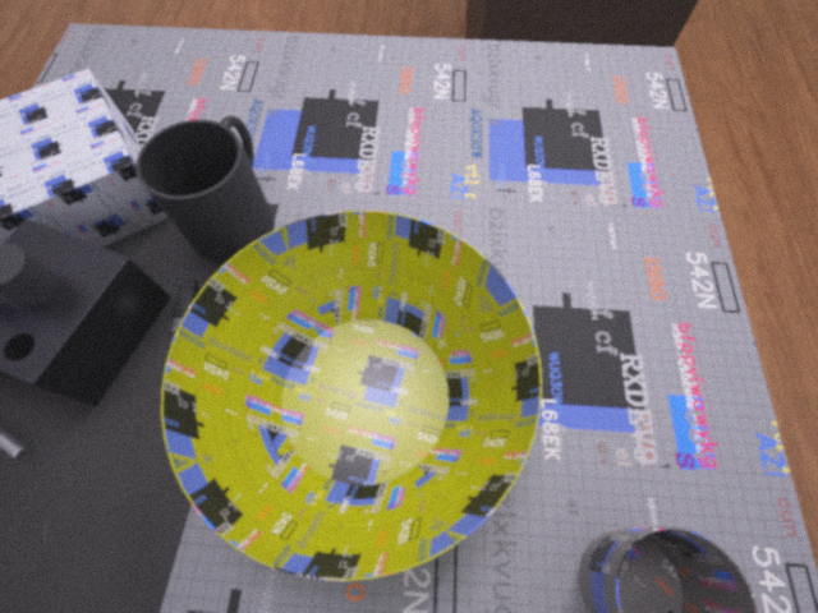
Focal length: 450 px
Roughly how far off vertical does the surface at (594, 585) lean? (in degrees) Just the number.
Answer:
3
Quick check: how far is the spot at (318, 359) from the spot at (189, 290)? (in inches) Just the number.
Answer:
5.5
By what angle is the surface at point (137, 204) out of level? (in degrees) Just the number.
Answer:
90
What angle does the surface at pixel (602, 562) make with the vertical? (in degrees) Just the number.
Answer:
2
